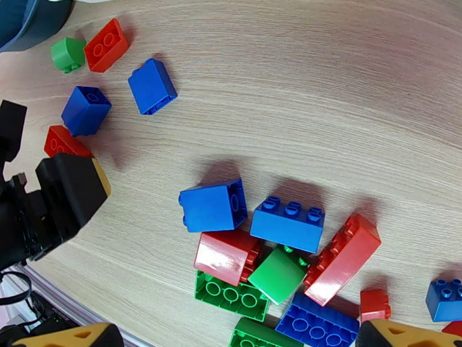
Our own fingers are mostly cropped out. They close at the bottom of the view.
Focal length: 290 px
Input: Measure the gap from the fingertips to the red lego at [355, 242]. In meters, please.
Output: 0.115 m.
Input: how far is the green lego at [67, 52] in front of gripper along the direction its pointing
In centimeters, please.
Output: 22.1 cm.
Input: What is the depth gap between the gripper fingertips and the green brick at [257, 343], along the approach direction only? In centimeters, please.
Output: 9.1 cm.
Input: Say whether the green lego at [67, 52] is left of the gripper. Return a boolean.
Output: True
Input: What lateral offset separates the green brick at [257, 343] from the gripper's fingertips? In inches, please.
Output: 0.7 in to the right.
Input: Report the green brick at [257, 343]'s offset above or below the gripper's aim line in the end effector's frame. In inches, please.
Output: 5.3 in down.
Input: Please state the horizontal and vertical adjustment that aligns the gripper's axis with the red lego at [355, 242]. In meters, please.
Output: 0.075 m to the right, then 0.021 m down.
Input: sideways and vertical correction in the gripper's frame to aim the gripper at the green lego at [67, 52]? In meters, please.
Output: 0.179 m to the left, then 0.114 m up.
